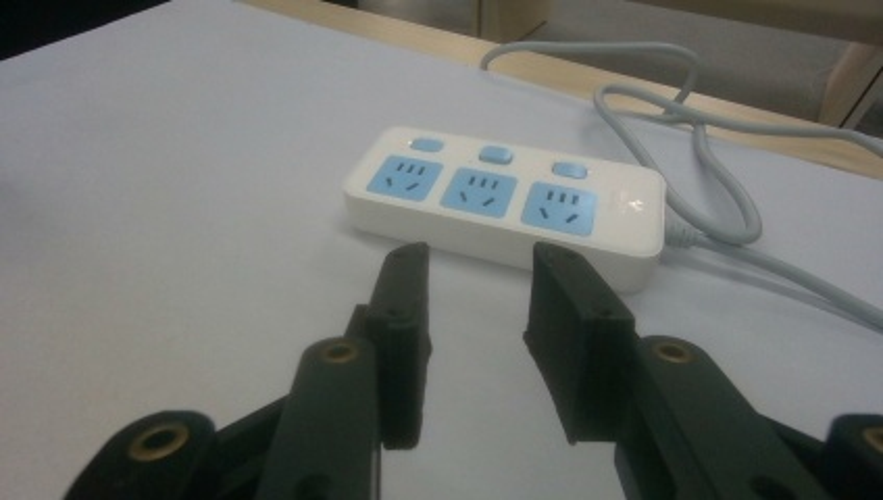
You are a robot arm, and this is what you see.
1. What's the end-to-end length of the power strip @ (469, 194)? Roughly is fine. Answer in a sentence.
It comes to about 0.16 meters.
